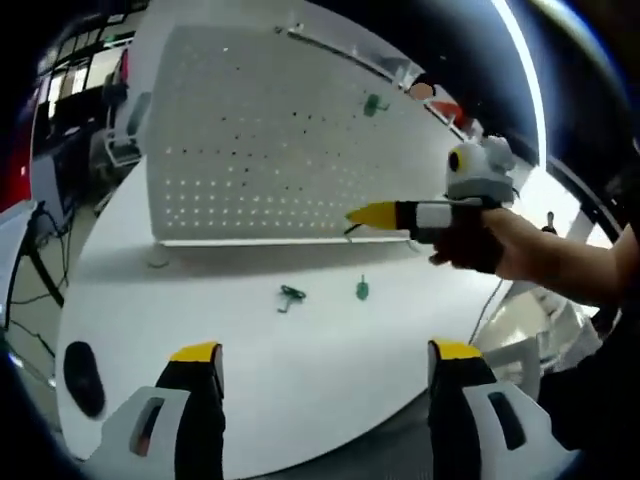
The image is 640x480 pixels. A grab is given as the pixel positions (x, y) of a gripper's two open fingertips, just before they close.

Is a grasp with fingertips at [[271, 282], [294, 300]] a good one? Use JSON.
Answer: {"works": false, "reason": "finger_hits_object"}

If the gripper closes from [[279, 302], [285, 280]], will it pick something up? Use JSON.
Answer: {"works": true}

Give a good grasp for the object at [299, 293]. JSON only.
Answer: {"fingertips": [[288, 305], [296, 285]]}

